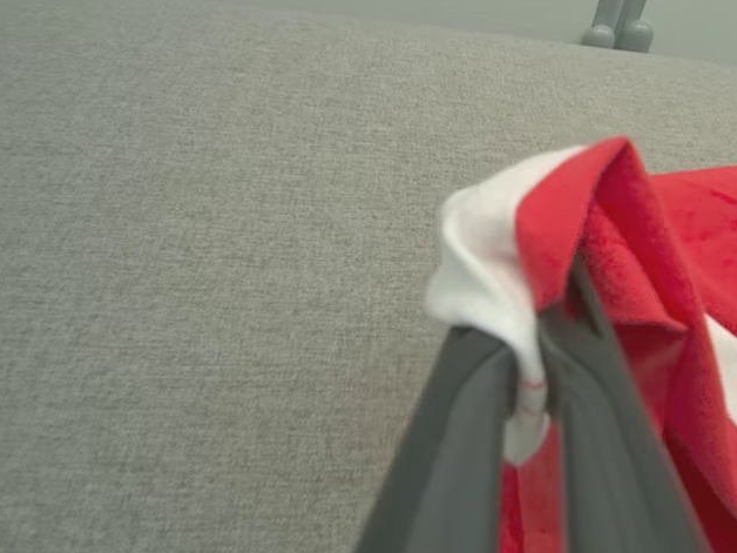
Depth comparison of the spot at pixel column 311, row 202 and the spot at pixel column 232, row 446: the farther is the spot at pixel column 311, row 202.
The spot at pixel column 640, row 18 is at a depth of 592 mm.
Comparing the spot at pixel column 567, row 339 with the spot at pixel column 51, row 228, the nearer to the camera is the spot at pixel column 567, row 339.
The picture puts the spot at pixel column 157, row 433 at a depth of 167 mm.
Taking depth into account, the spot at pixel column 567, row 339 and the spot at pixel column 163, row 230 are 166 mm apart.
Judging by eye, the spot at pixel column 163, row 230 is 210 mm from the camera.
